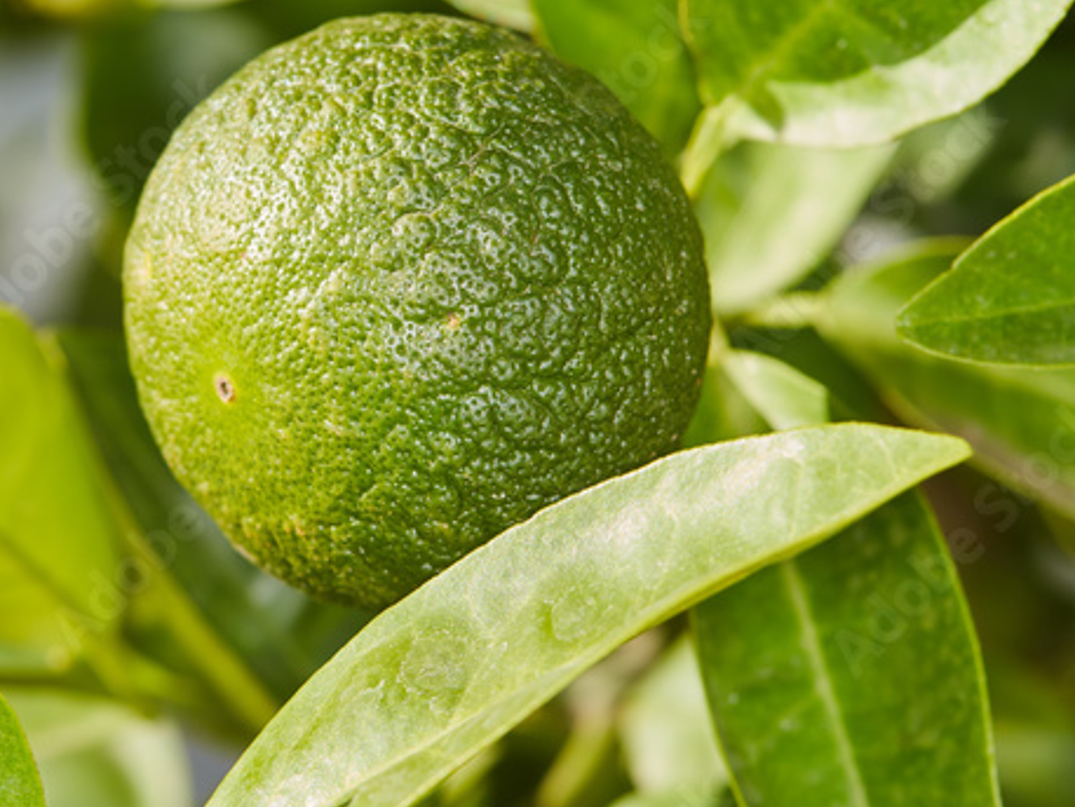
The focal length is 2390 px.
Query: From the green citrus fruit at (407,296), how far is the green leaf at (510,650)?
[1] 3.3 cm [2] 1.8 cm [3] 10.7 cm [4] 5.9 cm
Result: [1]
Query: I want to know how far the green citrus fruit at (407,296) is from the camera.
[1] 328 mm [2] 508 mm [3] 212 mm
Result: [3]
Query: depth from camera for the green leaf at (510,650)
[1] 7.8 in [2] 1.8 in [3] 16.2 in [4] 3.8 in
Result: [1]
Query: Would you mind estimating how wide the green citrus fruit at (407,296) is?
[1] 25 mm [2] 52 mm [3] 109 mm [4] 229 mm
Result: [2]
